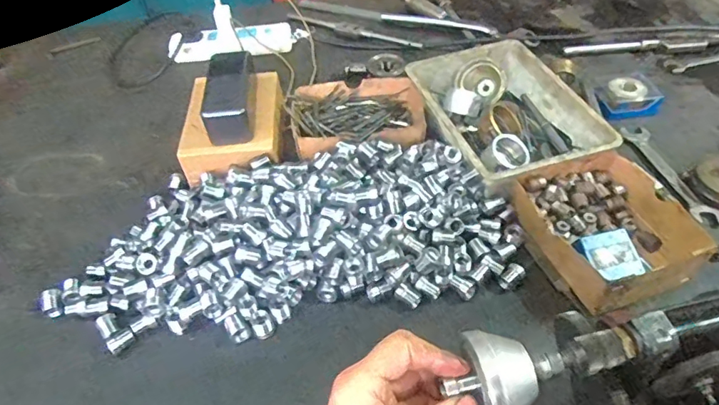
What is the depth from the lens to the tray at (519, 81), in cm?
64.7
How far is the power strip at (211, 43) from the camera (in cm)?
85.6
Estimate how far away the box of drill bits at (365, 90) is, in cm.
67.5
